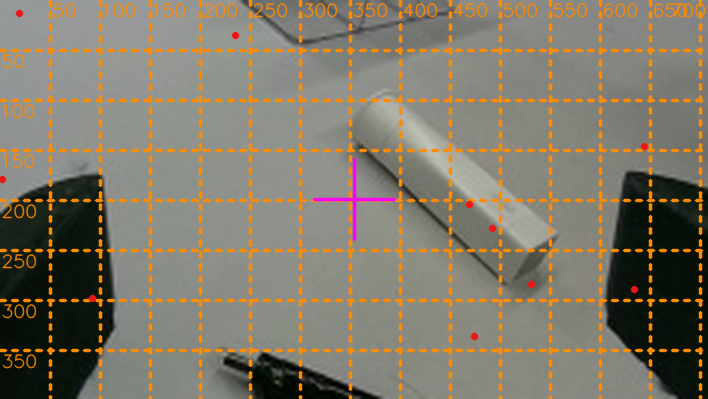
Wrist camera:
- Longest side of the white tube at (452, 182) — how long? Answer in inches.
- 3.5 inches
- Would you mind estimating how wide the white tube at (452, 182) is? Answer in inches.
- 1.0 inches
